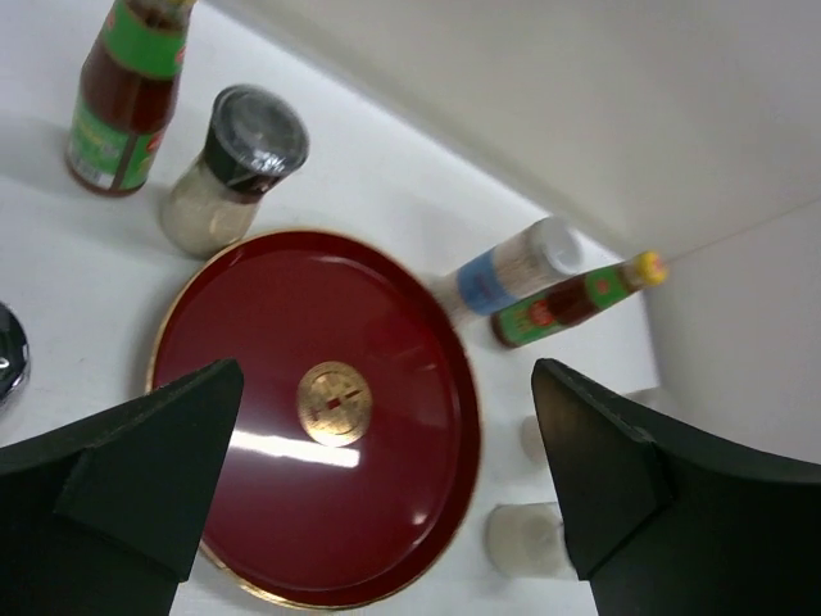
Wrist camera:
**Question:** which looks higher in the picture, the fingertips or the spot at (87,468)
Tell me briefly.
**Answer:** In the picture, the fingertips appear higher than the spot at (87,468).

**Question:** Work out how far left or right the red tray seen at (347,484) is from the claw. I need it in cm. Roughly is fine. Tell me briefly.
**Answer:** 4 cm to the left or so.

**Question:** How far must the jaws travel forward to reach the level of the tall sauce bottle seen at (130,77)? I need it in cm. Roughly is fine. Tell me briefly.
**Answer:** 19 cm in the pointing direction.

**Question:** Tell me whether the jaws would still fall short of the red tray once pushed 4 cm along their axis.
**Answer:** Yes

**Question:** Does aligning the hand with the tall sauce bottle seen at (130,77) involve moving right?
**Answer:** No

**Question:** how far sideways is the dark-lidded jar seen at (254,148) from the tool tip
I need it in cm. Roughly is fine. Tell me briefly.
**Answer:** From here, 8 cm to the left.

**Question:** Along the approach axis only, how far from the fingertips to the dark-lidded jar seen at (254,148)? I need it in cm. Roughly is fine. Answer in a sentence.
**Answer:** That'd be 18 cm.

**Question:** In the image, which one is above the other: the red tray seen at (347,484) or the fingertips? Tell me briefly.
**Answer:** The fingertips appear above the red tray seen at (347,484) in the image.

